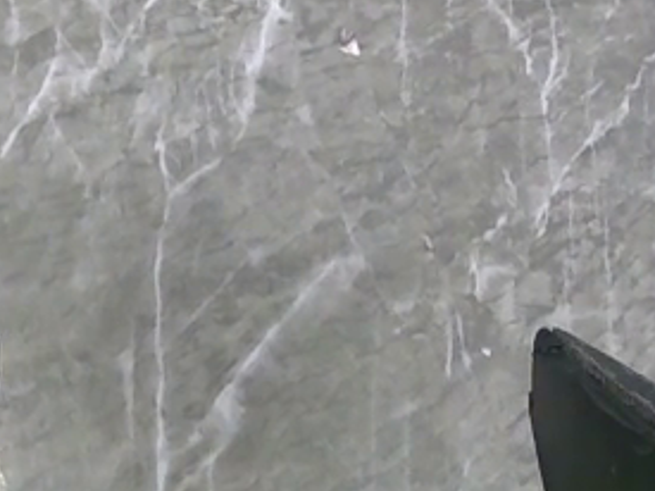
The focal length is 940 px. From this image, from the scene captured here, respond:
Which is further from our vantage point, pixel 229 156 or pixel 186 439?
pixel 229 156

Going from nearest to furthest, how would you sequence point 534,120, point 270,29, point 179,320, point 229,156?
point 179,320
point 229,156
point 270,29
point 534,120

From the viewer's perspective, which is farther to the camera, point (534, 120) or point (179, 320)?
point (534, 120)

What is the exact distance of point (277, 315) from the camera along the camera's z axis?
397 mm

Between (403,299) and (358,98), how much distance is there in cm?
10.0

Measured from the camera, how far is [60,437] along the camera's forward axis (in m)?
0.353

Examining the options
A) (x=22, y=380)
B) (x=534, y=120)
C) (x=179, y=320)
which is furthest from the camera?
(x=534, y=120)

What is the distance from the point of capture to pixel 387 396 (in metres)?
0.399

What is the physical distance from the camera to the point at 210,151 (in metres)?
0.414

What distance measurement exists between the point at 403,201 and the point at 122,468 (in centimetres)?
17.4

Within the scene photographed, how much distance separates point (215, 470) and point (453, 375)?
0.114 metres

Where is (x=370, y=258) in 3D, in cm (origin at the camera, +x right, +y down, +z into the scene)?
(1.9, 0.6, 41.9)

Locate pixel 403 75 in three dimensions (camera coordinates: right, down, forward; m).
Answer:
(0.037, -0.084, 0.459)

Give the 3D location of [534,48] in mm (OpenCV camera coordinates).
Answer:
(108, -103, 491)

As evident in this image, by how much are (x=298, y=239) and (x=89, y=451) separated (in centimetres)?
12.7

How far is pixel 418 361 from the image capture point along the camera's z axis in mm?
409

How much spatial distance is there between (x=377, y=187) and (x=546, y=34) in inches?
5.53

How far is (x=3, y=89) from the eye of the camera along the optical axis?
39.4 centimetres

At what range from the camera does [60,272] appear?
37.5cm

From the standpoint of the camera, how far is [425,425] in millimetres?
400

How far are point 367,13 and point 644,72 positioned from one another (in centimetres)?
15.8

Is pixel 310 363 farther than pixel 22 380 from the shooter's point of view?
Yes

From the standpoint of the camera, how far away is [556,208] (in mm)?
459
